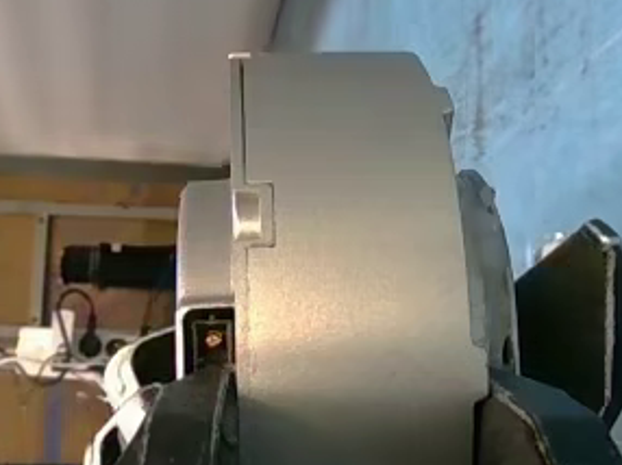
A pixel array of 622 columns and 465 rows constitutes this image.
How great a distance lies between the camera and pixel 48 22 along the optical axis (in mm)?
937

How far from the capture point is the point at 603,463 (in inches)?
2.89

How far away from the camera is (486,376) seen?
0.088 m

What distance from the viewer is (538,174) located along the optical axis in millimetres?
265

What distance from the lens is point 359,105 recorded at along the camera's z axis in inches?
4.07

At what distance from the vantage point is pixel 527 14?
0.284 m

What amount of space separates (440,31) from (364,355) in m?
0.306

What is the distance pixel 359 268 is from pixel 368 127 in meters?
0.019

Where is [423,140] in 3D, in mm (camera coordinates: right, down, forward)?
(13, -10, 100)

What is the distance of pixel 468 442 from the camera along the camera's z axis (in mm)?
89

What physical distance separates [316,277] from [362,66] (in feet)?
0.100

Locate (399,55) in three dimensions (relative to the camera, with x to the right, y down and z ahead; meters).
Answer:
(0.011, -0.022, 0.109)

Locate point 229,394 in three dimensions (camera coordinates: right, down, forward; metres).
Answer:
(-0.008, 0.017, 0.086)

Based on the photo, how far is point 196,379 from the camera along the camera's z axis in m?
0.088

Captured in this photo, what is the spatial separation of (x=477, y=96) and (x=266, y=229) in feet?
0.794

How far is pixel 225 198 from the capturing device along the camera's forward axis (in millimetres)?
114
